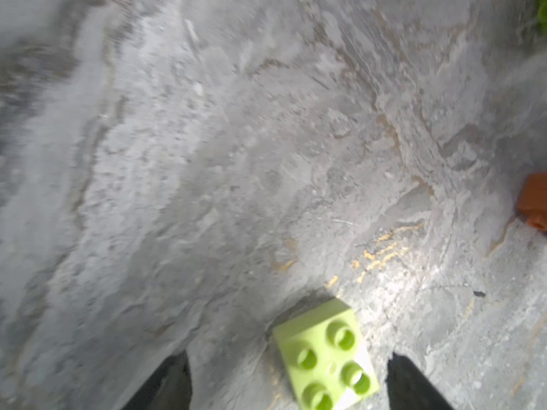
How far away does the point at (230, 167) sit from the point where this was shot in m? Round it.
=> 0.15 meters
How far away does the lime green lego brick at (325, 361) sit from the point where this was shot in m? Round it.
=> 0.13 meters
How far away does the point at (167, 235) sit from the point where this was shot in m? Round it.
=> 0.14 meters
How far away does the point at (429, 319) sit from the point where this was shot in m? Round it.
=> 0.16 meters
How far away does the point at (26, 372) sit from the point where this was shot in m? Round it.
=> 0.13 meters
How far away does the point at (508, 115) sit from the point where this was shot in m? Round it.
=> 0.17 meters
